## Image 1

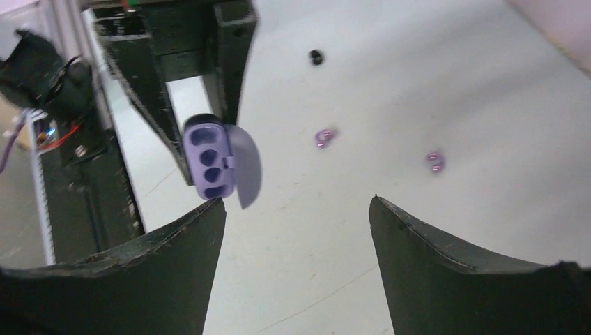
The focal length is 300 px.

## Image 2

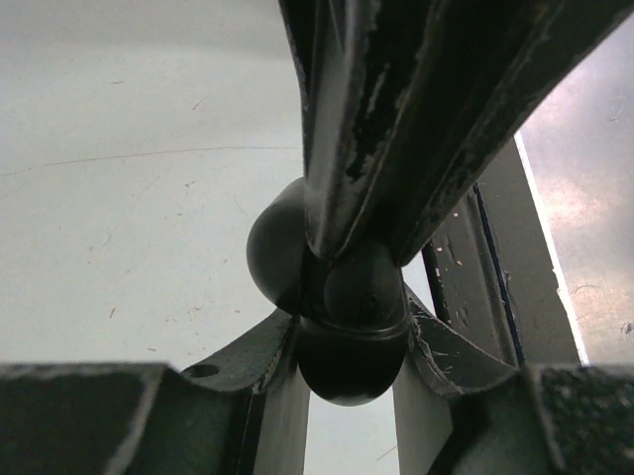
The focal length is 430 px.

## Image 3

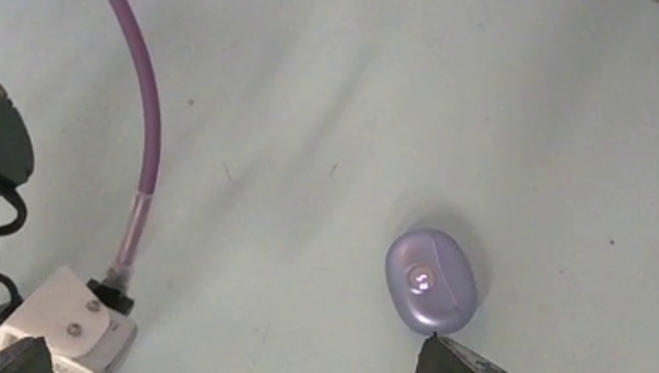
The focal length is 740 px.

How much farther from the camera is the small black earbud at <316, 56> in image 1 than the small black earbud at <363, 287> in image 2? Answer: 0.423 m.
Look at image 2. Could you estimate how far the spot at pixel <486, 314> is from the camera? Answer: Roughly 0.355 m.
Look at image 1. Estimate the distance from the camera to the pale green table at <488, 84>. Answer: Roughly 0.470 m.
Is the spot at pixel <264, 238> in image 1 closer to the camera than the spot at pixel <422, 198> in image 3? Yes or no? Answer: Yes.
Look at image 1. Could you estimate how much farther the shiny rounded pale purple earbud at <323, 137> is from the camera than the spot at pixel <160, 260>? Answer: Roughly 0.373 m.
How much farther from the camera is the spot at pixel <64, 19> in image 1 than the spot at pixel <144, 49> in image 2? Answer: 0.208 m.
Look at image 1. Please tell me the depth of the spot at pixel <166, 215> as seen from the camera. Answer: Roughly 0.427 m.
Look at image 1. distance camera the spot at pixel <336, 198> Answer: Roughly 0.420 m.
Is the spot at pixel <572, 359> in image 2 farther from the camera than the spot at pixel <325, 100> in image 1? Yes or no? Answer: No.
